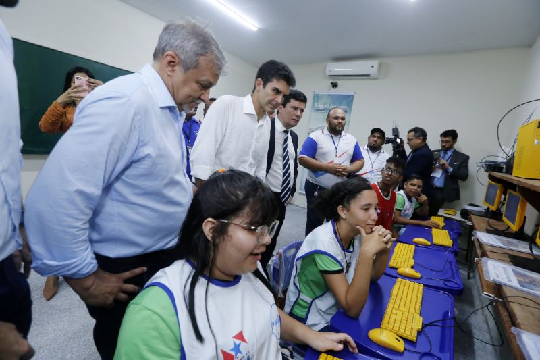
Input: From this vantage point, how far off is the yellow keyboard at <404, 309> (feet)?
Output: Approx. 3.6 ft.
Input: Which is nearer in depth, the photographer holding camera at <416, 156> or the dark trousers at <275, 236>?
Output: The dark trousers.
